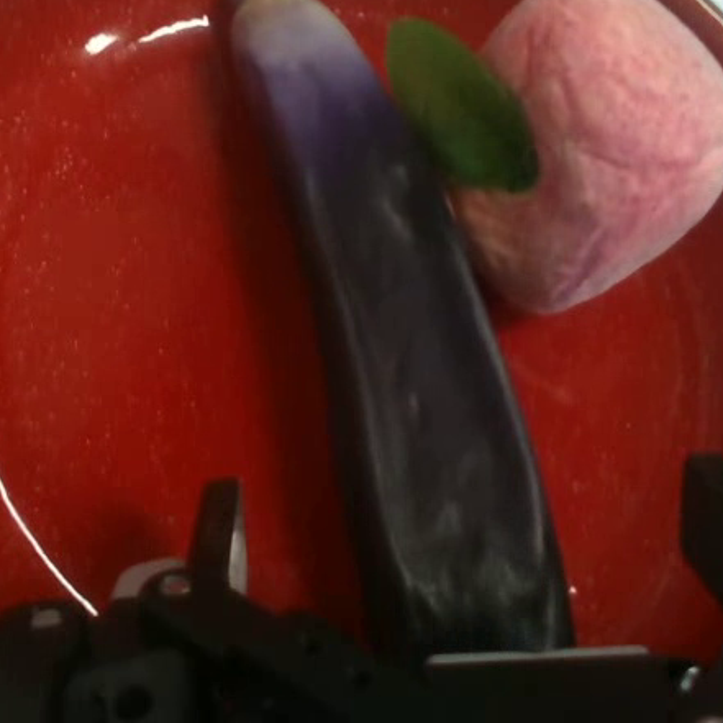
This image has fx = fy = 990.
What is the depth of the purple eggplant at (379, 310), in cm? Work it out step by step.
True size ~ 3.6 cm
Edges: (319, 325), (477, 287)
Size in pixels = sqrt((477 - 319)**2 + (325 - 287)**2) = 163 px
Depth = focal length * true size / size in pixels = 990 * 3.6 / 163 = 21.9 cm
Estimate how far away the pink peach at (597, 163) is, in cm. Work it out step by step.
True size ~ 6.1 cm
Edges: (482, 49), (676, 242)
Size in pixels = sqrt((676 - 482)**2 + (242 - 49)**2) = 274 px
Depth = focal length * true size / size in pixels = 990 * 6.1 / 274 = 22.0 cm
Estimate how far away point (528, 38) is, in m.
0.216
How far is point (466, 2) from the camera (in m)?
0.277
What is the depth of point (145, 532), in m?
0.223
